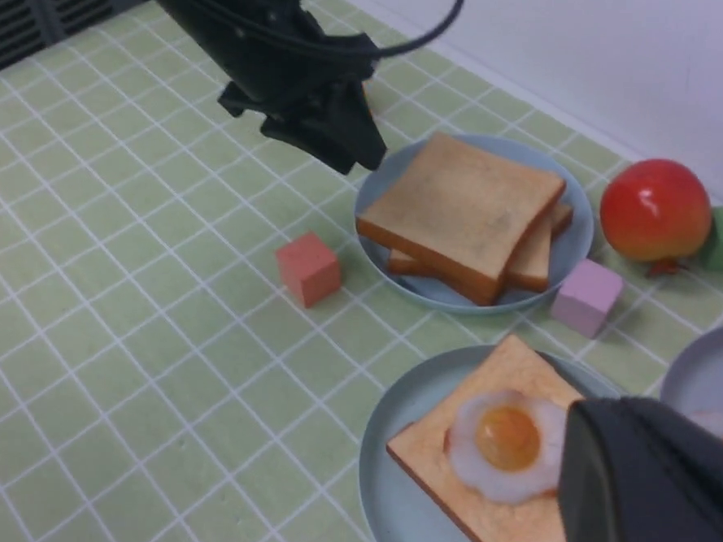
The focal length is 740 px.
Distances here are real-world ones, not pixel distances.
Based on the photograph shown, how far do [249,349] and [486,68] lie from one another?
0.385m

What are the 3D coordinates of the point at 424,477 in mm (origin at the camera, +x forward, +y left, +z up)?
(459, -39, -128)

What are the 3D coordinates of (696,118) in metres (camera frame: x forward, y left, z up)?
(0.602, -0.264, 0.121)

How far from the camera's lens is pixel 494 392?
1.589ft

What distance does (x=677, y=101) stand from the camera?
607 mm

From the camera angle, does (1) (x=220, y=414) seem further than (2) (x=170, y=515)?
Yes

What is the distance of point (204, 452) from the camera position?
19.52 inches

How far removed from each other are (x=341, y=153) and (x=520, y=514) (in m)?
0.263

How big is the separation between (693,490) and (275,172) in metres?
0.599

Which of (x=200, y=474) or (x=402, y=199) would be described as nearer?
(x=200, y=474)

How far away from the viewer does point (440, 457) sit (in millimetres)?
466

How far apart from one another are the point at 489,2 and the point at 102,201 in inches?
15.75

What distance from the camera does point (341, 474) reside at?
1.584ft

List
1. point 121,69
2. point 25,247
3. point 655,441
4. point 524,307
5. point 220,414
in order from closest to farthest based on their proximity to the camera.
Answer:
point 655,441
point 220,414
point 524,307
point 25,247
point 121,69

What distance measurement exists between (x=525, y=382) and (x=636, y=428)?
0.399 meters

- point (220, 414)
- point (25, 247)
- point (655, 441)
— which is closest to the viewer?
point (655, 441)

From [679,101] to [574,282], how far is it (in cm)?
19.2

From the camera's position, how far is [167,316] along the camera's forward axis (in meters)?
0.568

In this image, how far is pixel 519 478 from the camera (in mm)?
450

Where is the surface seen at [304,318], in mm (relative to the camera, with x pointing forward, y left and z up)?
(561, 44, -37)

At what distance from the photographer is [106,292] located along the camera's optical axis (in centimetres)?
58.4

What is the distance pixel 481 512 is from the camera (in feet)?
1.457

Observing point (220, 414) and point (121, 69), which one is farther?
point (121, 69)
